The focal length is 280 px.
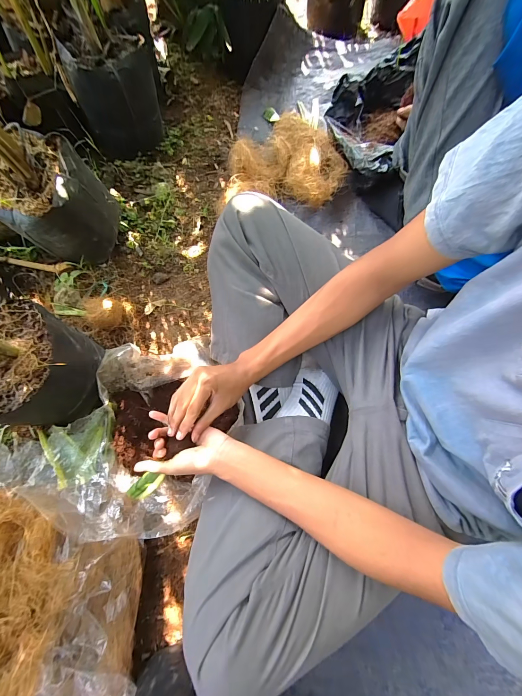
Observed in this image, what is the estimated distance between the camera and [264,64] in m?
0.874

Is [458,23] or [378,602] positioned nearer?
[378,602]

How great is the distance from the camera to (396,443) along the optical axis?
40.9 cm

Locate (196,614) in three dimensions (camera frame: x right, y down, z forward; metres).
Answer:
(-0.076, 0.315, 0.312)

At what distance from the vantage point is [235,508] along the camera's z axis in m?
0.395

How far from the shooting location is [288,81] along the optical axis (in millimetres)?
925

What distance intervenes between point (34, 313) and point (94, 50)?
60.7 centimetres

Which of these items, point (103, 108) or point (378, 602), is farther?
point (103, 108)

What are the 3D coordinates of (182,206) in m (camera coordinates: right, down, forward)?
(-0.213, -0.373, 0.758)

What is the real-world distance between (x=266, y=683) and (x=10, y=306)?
611 millimetres

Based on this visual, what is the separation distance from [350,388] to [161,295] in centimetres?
48.5

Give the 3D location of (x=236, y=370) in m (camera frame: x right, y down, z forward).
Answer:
(-0.041, 0.039, 0.460)

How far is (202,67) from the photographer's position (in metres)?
0.907

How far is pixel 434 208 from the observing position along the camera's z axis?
317 millimetres

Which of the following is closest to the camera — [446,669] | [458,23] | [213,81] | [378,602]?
[378,602]

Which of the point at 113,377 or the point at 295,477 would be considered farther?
the point at 113,377

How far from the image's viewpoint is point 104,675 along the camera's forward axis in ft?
1.132

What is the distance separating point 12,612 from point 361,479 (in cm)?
46.7

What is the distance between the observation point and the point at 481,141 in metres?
0.285

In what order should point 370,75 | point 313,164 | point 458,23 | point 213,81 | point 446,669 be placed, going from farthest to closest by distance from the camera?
point 213,81 → point 370,75 → point 313,164 → point 446,669 → point 458,23

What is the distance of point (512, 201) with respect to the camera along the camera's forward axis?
25.5 cm

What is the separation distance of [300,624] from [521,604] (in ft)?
0.741

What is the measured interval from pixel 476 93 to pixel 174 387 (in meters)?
0.672
